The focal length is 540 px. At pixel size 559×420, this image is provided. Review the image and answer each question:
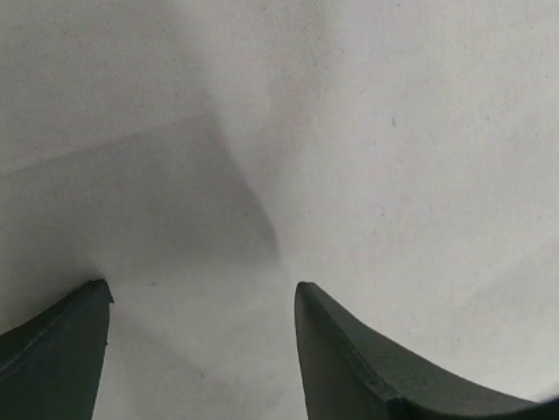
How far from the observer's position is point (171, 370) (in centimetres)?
16.2

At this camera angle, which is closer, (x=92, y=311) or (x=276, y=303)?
(x=92, y=311)

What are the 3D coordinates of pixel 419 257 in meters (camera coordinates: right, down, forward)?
(0.046, 0.016, 0.185)

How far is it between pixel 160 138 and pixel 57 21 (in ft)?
0.122

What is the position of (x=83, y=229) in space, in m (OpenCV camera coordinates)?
(-0.052, 0.005, 0.138)

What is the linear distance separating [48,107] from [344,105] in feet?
0.265

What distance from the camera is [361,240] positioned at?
6.84 inches

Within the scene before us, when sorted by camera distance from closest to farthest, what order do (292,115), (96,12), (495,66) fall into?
1. (96,12)
2. (292,115)
3. (495,66)

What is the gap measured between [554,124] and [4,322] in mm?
183

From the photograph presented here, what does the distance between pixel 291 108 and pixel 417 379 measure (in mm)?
88

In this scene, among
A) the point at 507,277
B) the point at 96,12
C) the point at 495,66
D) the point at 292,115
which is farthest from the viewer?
the point at 507,277

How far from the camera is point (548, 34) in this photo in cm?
17.6

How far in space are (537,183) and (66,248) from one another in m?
0.157

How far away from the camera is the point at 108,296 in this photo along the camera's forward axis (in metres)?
0.146

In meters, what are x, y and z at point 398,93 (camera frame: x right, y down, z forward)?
(0.034, -0.034, 0.162)

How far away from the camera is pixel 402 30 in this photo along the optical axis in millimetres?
156

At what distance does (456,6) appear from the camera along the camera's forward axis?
0.160 meters

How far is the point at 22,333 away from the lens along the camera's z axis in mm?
99

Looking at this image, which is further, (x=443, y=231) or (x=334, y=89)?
(x=443, y=231)

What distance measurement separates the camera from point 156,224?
14.6 cm

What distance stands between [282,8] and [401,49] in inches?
1.50

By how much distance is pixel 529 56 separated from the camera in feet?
0.575

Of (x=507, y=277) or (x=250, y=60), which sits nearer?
(x=250, y=60)
